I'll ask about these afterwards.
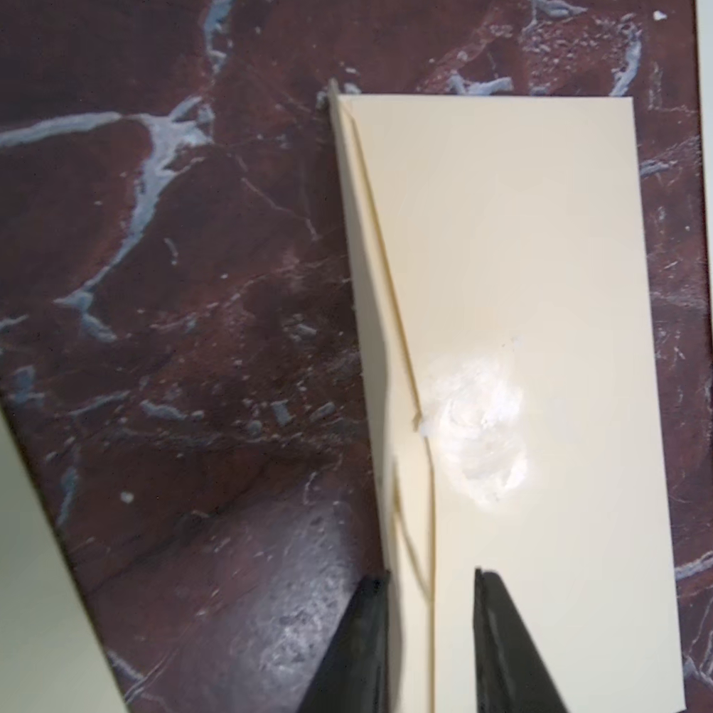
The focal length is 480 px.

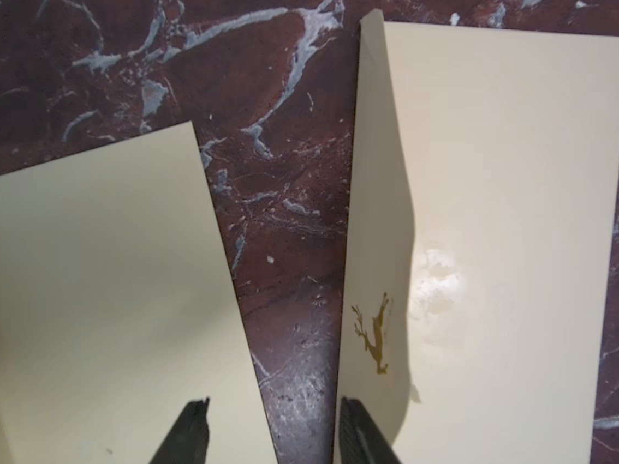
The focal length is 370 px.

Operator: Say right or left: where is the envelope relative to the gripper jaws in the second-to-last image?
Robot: right
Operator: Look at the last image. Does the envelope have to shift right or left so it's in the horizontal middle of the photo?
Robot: right
